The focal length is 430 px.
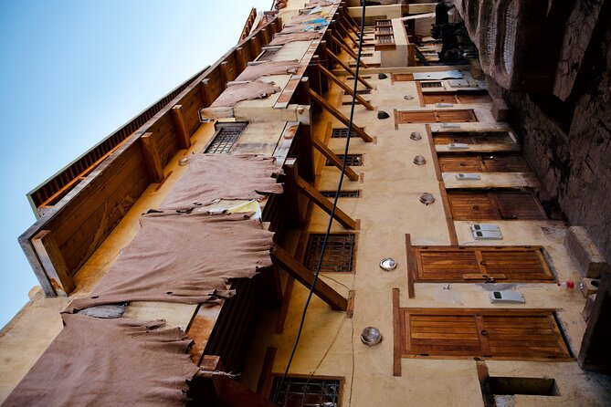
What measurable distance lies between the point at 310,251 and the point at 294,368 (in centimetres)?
194

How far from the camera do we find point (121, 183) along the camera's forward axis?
6.25 meters

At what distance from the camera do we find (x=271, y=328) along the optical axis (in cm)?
501

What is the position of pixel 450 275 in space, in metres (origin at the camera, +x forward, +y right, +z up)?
(5.48, 1.85, -0.91)

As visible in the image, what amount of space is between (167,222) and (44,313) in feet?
6.21

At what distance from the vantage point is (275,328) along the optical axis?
197 inches

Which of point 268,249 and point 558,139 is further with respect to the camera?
point 558,139

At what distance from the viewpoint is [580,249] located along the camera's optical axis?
520cm

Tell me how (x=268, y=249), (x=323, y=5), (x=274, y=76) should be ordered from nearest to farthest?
(x=268, y=249) < (x=274, y=76) < (x=323, y=5)

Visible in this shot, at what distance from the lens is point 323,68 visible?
9.94 meters

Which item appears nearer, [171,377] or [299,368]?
[171,377]

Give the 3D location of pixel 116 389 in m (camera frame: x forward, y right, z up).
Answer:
(2.85, -1.25, -1.23)

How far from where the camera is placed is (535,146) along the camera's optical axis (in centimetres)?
715

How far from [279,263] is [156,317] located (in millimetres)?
1356

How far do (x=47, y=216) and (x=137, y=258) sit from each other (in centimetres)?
150

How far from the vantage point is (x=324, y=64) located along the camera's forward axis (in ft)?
38.7

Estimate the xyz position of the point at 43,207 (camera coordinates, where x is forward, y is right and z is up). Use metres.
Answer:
(6.50, -3.97, -0.06)

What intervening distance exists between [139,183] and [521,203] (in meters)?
5.95

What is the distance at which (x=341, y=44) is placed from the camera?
498 inches

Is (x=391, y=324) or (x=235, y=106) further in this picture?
(x=235, y=106)

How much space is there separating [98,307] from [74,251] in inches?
77.2

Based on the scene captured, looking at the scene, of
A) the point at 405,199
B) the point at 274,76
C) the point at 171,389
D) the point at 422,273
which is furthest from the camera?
the point at 274,76

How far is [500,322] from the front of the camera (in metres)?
4.79
